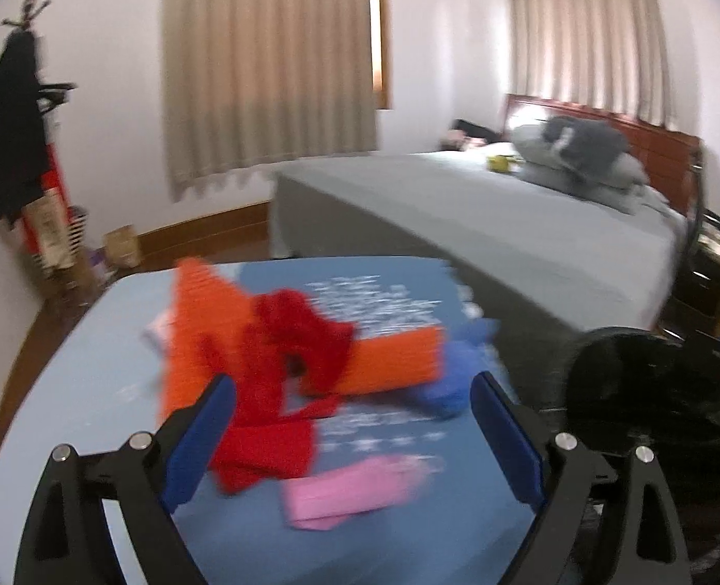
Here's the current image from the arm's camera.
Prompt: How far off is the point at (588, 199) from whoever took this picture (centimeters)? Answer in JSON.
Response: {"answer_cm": 116.9}

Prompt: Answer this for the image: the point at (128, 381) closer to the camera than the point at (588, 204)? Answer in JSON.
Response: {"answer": true}

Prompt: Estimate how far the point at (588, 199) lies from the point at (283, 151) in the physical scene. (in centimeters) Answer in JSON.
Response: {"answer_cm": 188.3}

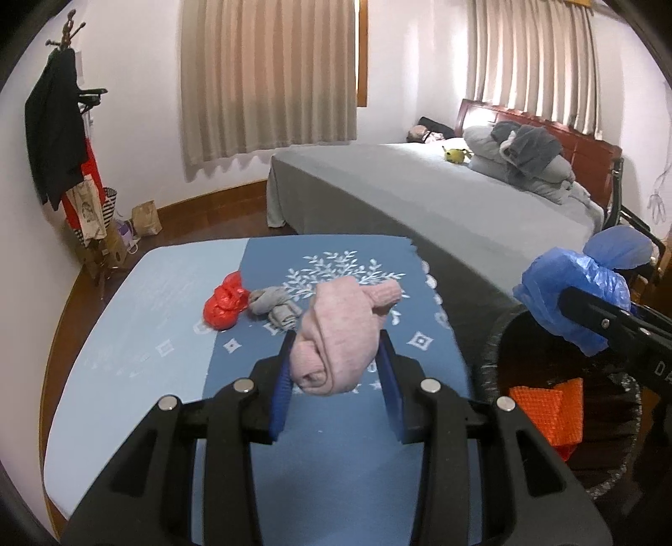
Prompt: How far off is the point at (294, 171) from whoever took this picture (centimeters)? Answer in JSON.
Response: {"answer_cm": 135.1}

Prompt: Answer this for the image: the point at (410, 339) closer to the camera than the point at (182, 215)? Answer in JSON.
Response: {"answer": true}

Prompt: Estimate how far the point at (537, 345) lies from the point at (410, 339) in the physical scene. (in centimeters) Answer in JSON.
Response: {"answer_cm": 24.4}

